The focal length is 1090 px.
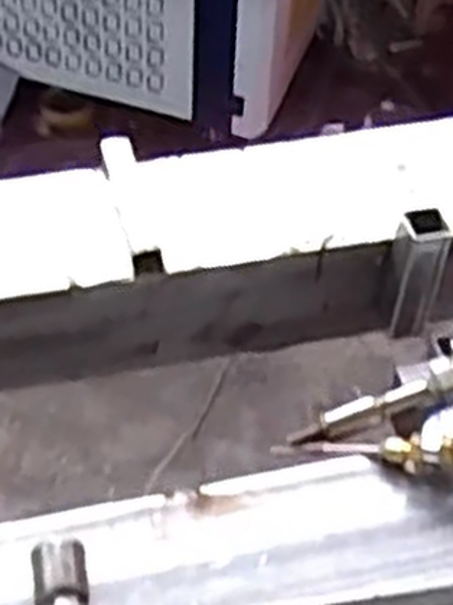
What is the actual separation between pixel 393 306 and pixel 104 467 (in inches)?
30.22

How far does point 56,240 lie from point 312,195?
6.63 inches

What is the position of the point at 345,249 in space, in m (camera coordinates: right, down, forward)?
(0.074, -0.034, 0.700)

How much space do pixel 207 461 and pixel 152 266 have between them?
0.825 m

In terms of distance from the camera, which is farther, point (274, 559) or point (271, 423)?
point (271, 423)

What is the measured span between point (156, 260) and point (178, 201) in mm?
48

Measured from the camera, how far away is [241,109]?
164.3 centimetres

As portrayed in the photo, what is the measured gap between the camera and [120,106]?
5.516 feet

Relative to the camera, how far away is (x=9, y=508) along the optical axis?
4.526 feet

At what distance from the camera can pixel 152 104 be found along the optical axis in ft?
5.444

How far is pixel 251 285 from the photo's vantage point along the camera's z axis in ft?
2.267

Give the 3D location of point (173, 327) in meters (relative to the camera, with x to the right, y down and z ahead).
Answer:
(-0.034, 0.015, 0.703)

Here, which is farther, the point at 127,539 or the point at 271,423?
the point at 271,423

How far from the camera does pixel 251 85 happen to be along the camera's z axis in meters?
1.614

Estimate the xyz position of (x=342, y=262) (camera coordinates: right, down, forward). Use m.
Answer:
(0.073, -0.026, 0.706)

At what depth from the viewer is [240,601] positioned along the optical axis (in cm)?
57.8

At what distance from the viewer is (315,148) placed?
73.9 cm

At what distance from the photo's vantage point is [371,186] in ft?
2.382

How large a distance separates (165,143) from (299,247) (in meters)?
1.051

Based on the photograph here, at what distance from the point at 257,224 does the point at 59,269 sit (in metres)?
0.129
